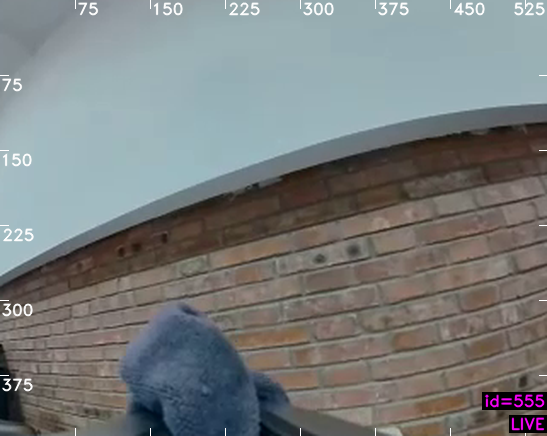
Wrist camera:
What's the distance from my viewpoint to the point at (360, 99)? 59.5 centimeters
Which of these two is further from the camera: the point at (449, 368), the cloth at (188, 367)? the point at (449, 368)
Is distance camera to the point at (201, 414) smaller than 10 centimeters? yes
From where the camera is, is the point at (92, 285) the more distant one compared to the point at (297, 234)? yes
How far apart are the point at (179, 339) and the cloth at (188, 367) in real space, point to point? 1.0 centimeters
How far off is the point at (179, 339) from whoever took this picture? 7.4 centimeters
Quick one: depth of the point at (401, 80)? 58.9 centimeters
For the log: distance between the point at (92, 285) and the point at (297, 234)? 78.1 centimeters
